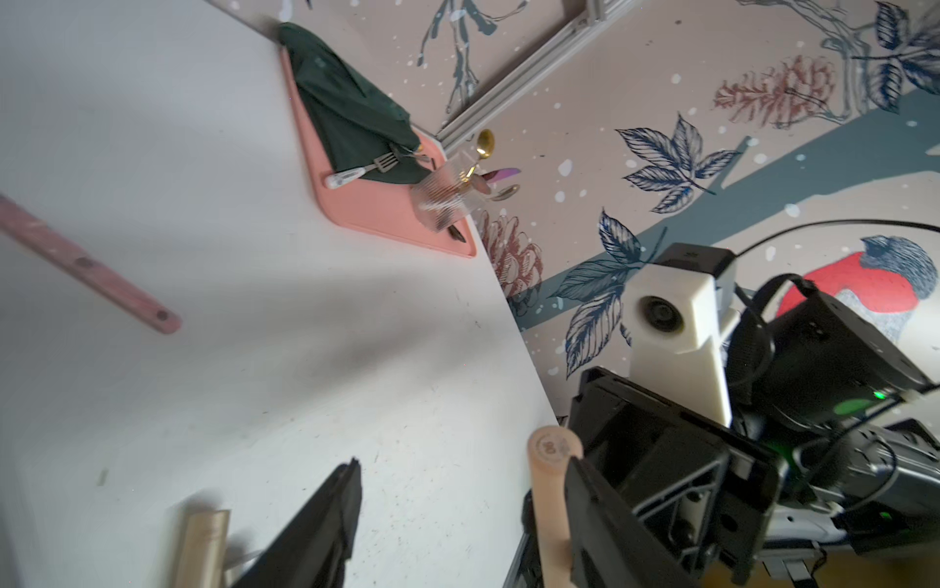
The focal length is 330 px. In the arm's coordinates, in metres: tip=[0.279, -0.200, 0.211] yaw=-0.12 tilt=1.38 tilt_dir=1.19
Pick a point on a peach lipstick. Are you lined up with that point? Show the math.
Peach lipstick: pixel (552, 473)
Where the gripper would land if it went straight down: (180, 549)
Offset right in the image: about 0.031 m
Offset up in the image: about 0.005 m
Image right, in the arm's axes = (cos(yaw), sin(yaw)) = (cos(-0.12), sin(-0.12)) = (0.993, -0.120)
Image up, in the arm's axes = (-sin(yaw), cos(yaw)) = (0.120, 0.993)
Move = offset right * image right + offset up * image up = 0.031 * (0.993, -0.120) + 0.005 * (0.120, 0.993) = (0.031, 0.001) m
Target = tip + move = (0.279, -0.200) + (0.031, 0.001) = (0.310, -0.199) m
Length of the move = sqrt(0.031^2 + 0.001^2) = 0.031 m
Lined up (within 0.02 m)? 0.031 >= 0.02, so no
